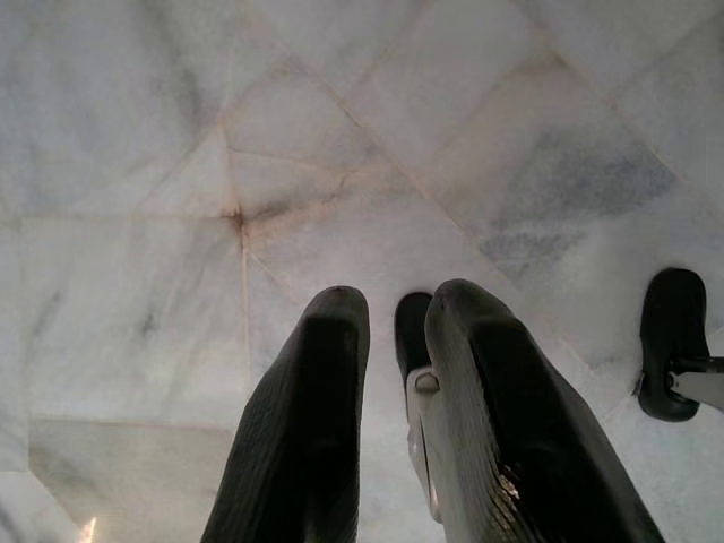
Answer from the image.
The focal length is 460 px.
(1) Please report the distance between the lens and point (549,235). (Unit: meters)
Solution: I'd estimate 0.632 meters.
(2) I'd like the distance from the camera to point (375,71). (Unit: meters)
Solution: The depth is 0.649 meters.
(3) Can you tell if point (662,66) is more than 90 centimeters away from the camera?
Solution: no
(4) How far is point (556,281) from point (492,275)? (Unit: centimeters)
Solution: I'd say 8.6 centimeters.
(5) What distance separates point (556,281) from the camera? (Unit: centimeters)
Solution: 63.4 centimeters from the camera.
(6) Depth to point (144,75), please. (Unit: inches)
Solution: Looks like 27.4 inches.
